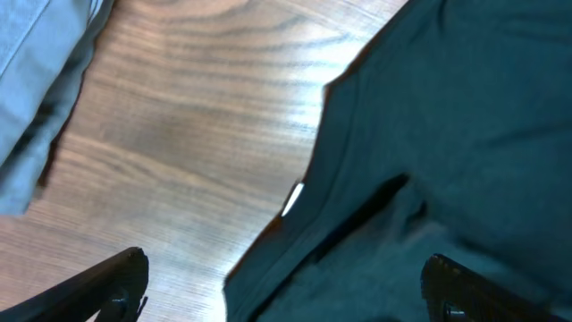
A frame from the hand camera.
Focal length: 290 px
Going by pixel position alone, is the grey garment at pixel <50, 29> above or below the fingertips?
In the picture, the grey garment at pixel <50, 29> is above the fingertips.
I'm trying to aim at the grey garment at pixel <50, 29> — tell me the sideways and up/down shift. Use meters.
Move 0.111 meters left and 0.068 meters up.
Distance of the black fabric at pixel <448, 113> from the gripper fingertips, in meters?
Something like 0.175 meters.
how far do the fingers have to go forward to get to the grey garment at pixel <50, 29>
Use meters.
0.078 meters in the pointing direction.
